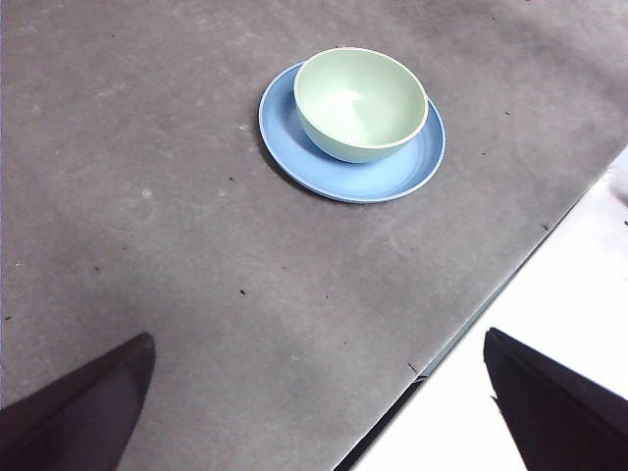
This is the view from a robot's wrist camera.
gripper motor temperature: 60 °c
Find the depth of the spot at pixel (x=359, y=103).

512 mm

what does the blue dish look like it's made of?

it looks like smooth plastic or glazed ceramic.

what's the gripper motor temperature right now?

the gripper motor is at 60 °c.

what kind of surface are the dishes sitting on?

a mottled grey-brown tabletop

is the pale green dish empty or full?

empty

